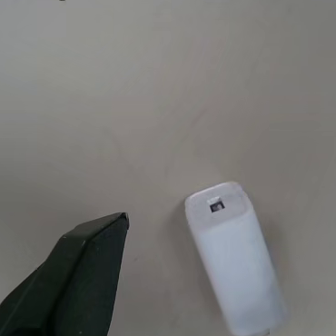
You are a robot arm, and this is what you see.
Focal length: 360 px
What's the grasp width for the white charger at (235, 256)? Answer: 2.1 cm
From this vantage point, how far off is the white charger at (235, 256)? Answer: 11.7 cm
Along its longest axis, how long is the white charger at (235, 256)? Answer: 5.7 cm
